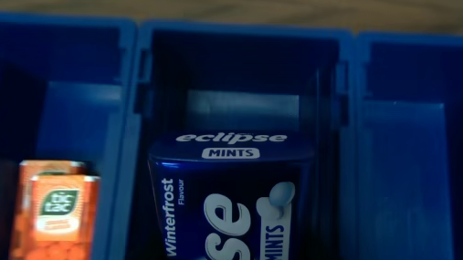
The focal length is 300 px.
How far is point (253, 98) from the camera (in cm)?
21.2
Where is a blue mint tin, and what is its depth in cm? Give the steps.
Pixel: (227, 210)
Edges: (157, 211), (300, 211)
Apparent size = 300 − 157 = 143 px
Physical size ≈ 3.2 cm
Depth = focal length × physical size ÷ apparent size = 300 × 3.2 ÷ 143 = 6.7 cm
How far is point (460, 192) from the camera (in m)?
0.192
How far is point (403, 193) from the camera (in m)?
0.203
